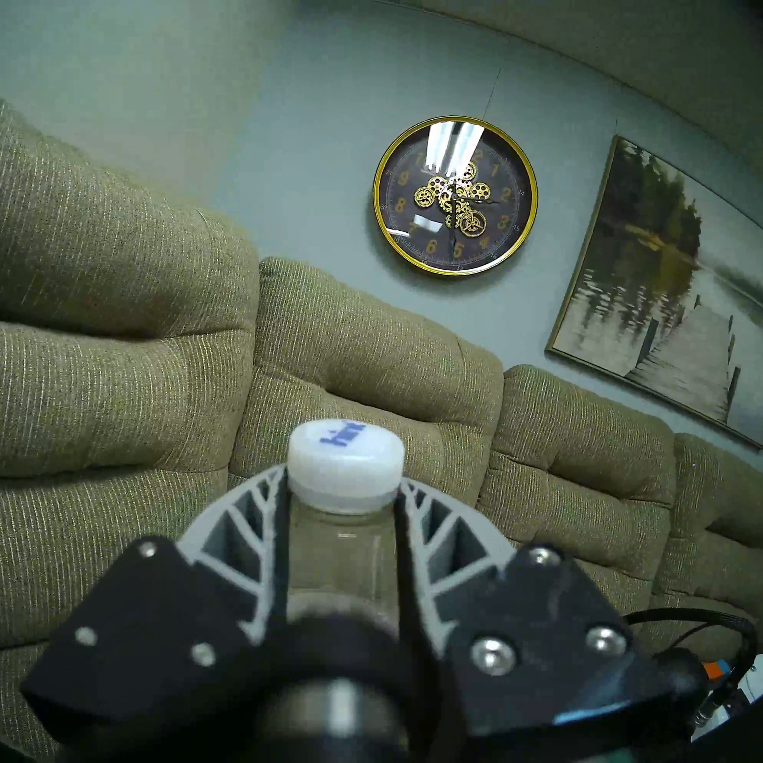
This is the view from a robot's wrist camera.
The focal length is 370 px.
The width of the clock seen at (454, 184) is 1.9 feet.
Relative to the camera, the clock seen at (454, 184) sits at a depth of 4.3 feet.
